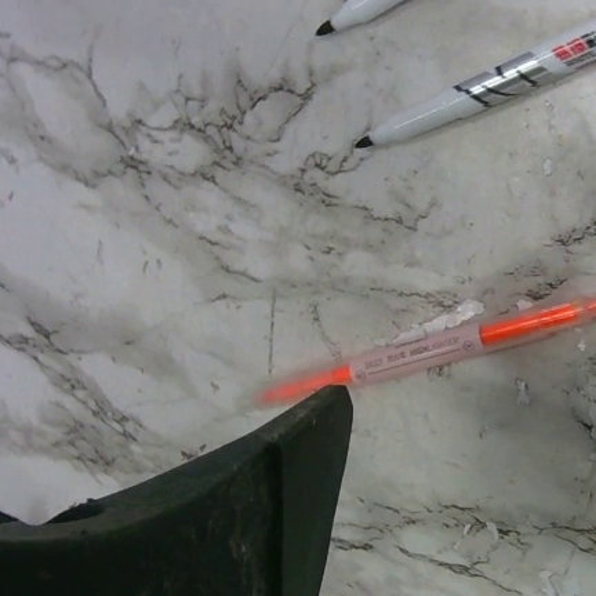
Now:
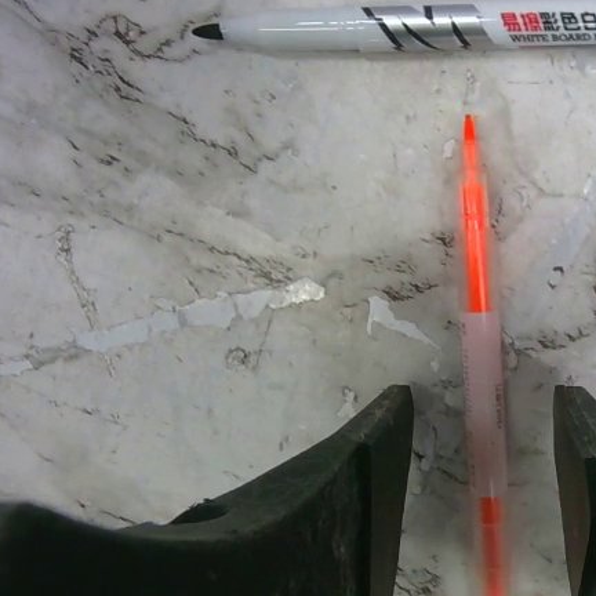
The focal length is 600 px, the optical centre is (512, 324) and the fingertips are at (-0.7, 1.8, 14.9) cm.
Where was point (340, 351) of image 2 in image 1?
[506, 350]
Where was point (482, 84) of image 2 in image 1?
[559, 108]
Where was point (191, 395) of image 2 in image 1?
[411, 406]
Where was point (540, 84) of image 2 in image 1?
out of view
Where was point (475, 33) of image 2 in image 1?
[537, 72]
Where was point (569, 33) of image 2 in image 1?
out of view
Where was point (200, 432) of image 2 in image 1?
[423, 433]
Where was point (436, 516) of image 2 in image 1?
out of view
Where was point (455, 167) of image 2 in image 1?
[556, 180]
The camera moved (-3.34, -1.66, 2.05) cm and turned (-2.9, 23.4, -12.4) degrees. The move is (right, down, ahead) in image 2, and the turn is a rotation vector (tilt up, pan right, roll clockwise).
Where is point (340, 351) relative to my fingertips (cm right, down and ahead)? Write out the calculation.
Same point in image 1: (506, 350)
Lens distortion: small
With the camera's turn undone = (506, 350) rotated by (2.9, -23.4, 12.4) degrees = (245, 290)
Disparity in x = 245 - 340 = -95 px
Pixels from centre = 245 - 512 = -267 px
Depth = (focal length * move right - pixels from centre * move ahead) / disparity = (600 * (-3.34) - (-267) * 2.05) / (-95) = (-2004 - (-547.35)) / (-95) = -1456.65 / (-95) = 15.3 cm
Right of the camera = (x - centre x) * depth / focal length = (340 - 512) * 15.3 / 600 = -4.4 cm
Down from the camera = (y - centre y) * depth / focal length = (351 - 324) * 15.3 / 600 = 0.7 cm
Offset = (right, down, depth) - fingertips = (-4.4, 0.7, 15.3) - (-0.7, 1.8, 14.9) = (-3.7, -1.1, 0.4) cm
Is that point where the fingertips would close? maybe
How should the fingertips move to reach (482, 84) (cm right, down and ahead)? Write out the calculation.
Same point in image 1: (559, 108)
Lens distortion: small
With the camera's turn undone = (559, 108) rotated by (2.9, -23.4, 12.4) degrees = (360, 53)
Disparity in x = 360 - 482 = -122 px
Pixels from centre = 360 - 512 = -152 px
Depth = (focal length * move right - pixels from centre * move ahead) / disparity = (600 * (-3.34) - (-152) * 2.05) / (-122) = (-2004 - (-311.6)) / (-122) = -1692.4 / (-122) = 13.9 cm
Right of the camera = (x - centre x) * depth / focal length = (482 - 512) * 13.9 / 600 = -0.7 cm
Down from the camera = (y - centre y) * depth / focal length = (84 - 324) * 13.9 / 600 = -5.6 cm
Offset = (right, down, depth) - fingertips = (-0.7, -5.6, 13.9) - (-0.7, 1.8, 14.9) = (0.0, -7.4, -1.0) cm
Is that point where the fingertips would close? no
